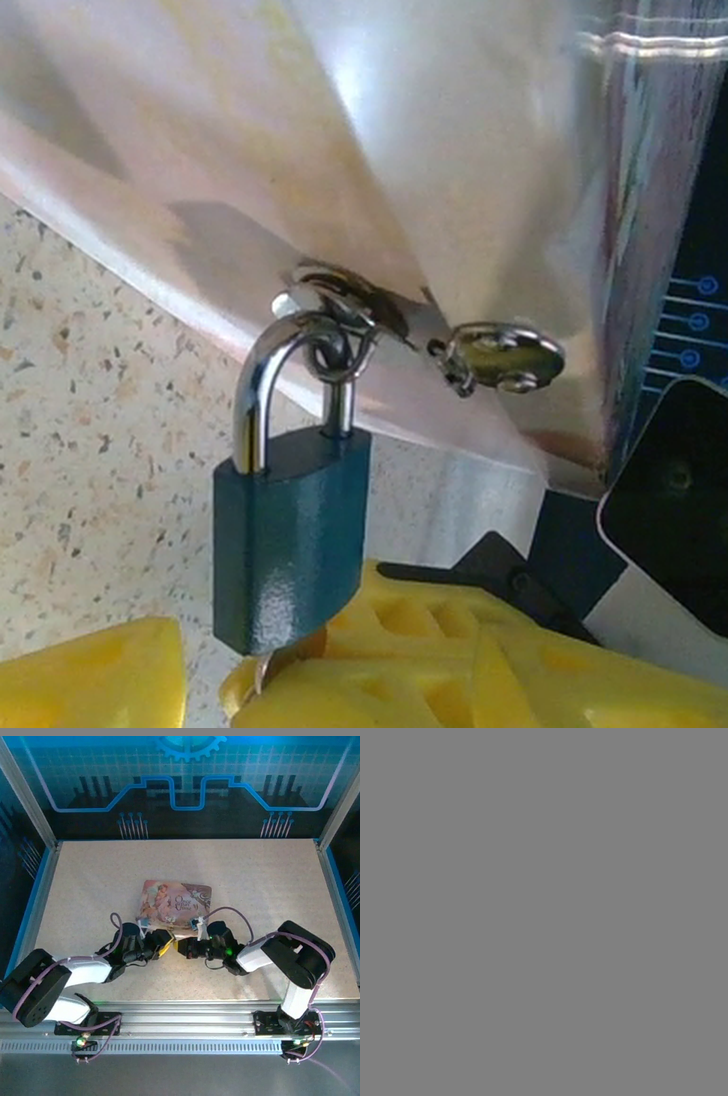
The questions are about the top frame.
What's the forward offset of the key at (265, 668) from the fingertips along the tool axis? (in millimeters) Around 7mm to go.
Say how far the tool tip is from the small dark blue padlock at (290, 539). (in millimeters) About 16mm.
